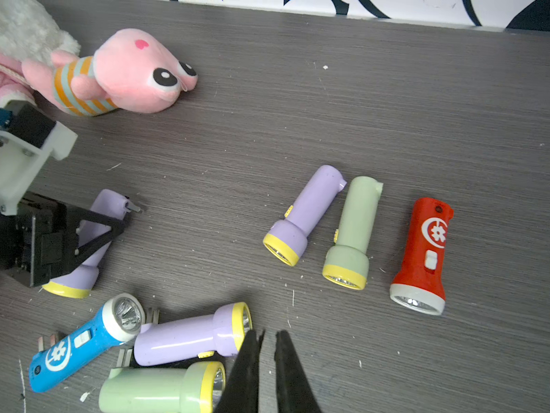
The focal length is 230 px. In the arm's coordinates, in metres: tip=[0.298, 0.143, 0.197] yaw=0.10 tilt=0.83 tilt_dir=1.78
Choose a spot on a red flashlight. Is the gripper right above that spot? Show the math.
Red flashlight: pixel (424, 250)
Spot straight below the gripper: (290, 315)
Gap right in the image: about 0.140 m
Gap up in the image: about 0.061 m
Image right, in the arm's axes = (cos(yaw), sin(yaw)) = (cos(0.10), sin(0.10)) = (0.995, 0.100)
Image up, in the arm's axes = (-sin(yaw), cos(yaw)) = (-0.100, 0.995)
Move = gap right * image right + gap up * image up = 0.140 * (0.995, 0.100) + 0.061 * (-0.100, 0.995) = (0.133, 0.075) m
Goal = tip + move = (0.298, 0.143) + (0.133, 0.075) = (0.431, 0.218) m
Distance to move = sqrt(0.133^2 + 0.075^2) = 0.153 m
Lined up (within 0.02 m)? 0.153 >= 0.02, so no
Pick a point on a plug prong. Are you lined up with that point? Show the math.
Plug prong: pixel (134, 207)
Spot straight below the gripper: (290, 315)
Gap right in the image: about -0.211 m
Gap up in the image: about 0.126 m
Image right, in the arm's axes = (cos(yaw), sin(yaw)) = (cos(0.10), sin(0.10)) = (0.995, 0.100)
Image up, in the arm's axes = (-sin(yaw), cos(yaw)) = (-0.100, 0.995)
Move = gap right * image right + gap up * image up = -0.211 * (0.995, 0.100) + 0.126 * (-0.100, 0.995) = (-0.223, 0.104) m
Goal = tip + move = (0.298, 0.143) + (-0.223, 0.104) = (0.075, 0.247) m
Distance to move = sqrt((-0.223)^2 + 0.104^2) = 0.246 m
Lined up (within 0.02 m)? 0.246 >= 0.02, so no
